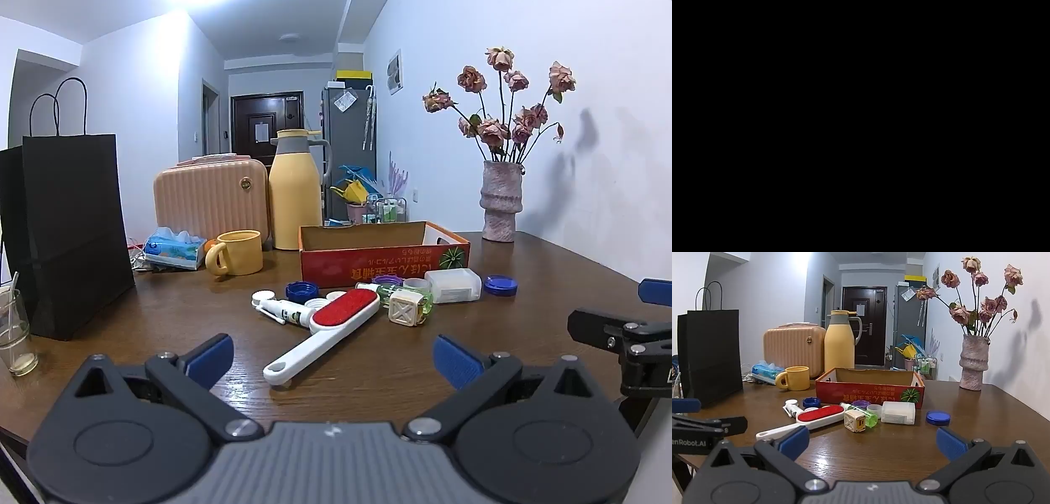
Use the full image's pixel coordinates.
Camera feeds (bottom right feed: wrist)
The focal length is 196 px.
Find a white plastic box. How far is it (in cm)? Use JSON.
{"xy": [898, 413], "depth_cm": 47.6}
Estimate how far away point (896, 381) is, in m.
0.792
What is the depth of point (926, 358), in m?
2.392
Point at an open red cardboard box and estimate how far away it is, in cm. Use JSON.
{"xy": [870, 393], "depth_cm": 57.4}
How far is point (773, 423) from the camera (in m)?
0.444
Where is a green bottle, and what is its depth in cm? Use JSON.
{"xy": [868, 415], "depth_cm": 46.9}
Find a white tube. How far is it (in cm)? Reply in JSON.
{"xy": [793, 410], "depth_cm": 47.4}
